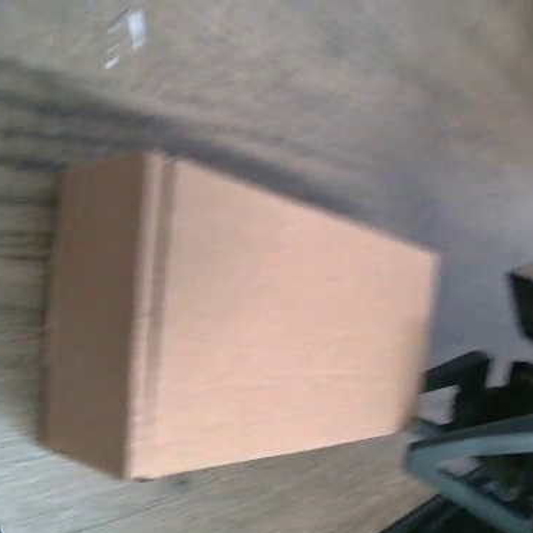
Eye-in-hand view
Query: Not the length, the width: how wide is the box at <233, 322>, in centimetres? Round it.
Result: 9 cm
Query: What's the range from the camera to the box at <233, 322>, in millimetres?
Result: 175 mm
